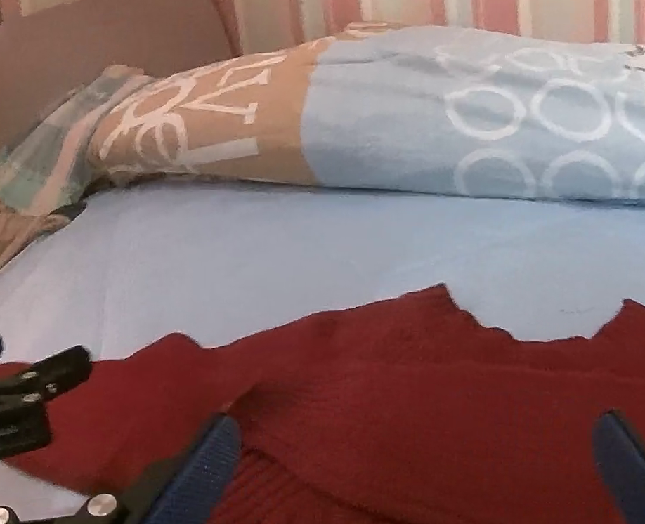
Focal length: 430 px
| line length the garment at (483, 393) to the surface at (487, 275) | 14.4 centimetres |
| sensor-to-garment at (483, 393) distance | 23.0 centimetres |
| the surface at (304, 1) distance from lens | 140.1 centimetres |
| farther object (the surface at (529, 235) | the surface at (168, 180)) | The surface at (168, 180) |
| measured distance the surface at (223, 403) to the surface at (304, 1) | 154.2 centimetres |
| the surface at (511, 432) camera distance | 20.2 centimetres |
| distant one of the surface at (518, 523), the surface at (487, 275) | The surface at (487, 275) |
